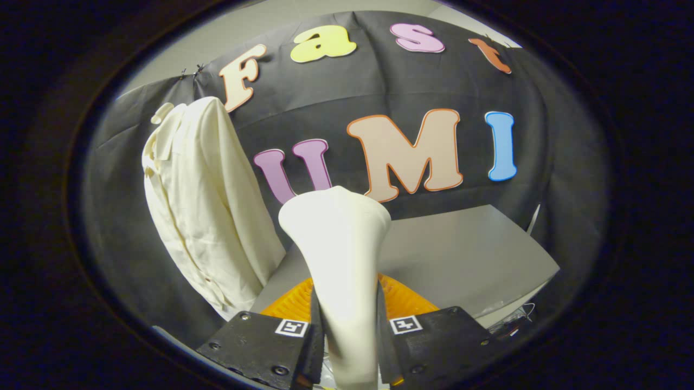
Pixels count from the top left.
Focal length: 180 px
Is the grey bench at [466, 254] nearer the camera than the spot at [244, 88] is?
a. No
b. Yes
b. Yes

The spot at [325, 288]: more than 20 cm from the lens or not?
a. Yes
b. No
b. No

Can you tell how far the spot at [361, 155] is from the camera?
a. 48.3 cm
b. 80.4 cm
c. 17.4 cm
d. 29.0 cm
a. 48.3 cm

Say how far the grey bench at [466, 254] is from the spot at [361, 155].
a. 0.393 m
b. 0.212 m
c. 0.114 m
a. 0.393 m

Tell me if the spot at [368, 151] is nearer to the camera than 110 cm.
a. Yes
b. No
a. Yes

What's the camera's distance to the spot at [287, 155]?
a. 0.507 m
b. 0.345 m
a. 0.507 m

